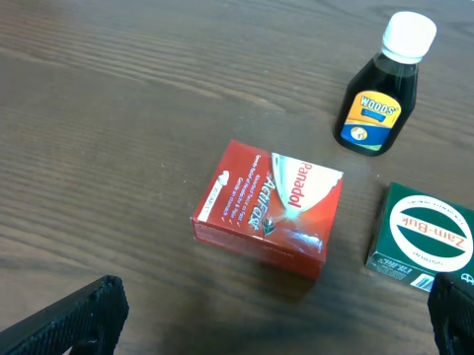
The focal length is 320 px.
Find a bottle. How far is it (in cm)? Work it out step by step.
Location: (380, 97)
Endpoints: (358, 73), (415, 92)
Apparent span = sqrt((415 - 358)^2 + (92 - 73)^2) = 60 px
True span: about 4.3 cm
Distance = focal length * true span / apparent span = 320 * 4.3 / 60 = 22.9 cm
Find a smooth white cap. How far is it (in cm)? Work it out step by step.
Location: (411, 29)
Endpoints: (386, 28), (428, 46)
Apparent span = sqrt((428 - 386)^2 + (46 - 28)^2) = 46 px
True span: about 3.0 cm
Distance = focal length * true span / apparent span = 320 * 3.0 / 46 = 20.9 cm
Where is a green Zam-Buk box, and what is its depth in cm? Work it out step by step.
Location: (424, 245)
Endpoints: (415, 286), (445, 201)
Apparent span = sqrt((445 - 415)^2 + (286 - 201)^2) = 90 px
True span: about 6.4 cm
Distance = focal length * true span / apparent span = 320 * 6.4 / 90 = 22.8 cm
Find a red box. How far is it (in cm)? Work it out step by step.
Location: (264, 213)
Endpoints: (209, 186), (331, 226)
Apparent span = sqrt((331 - 209)^2 + (226 - 186)^2) = 128 px
True span: about 8.3 cm
Distance = focal length * true span / apparent span = 320 * 8.3 / 128 = 20.8 cm
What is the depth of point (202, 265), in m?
0.212
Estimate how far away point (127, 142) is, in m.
0.268
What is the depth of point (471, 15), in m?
0.471
